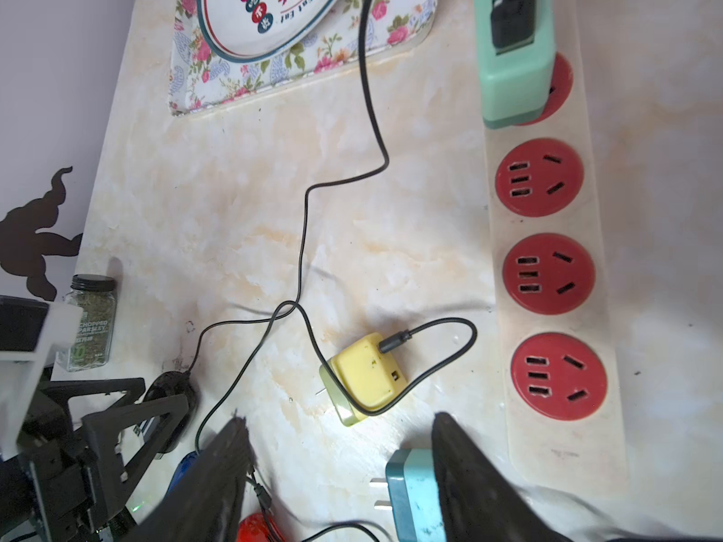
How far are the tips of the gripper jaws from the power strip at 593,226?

About 14.3 centimeters.

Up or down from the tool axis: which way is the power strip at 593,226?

Up.

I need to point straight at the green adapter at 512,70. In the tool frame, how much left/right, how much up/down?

Right: 6.5 centimeters, then up: 9.7 centimeters.

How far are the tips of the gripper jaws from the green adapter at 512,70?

About 13.6 centimeters.

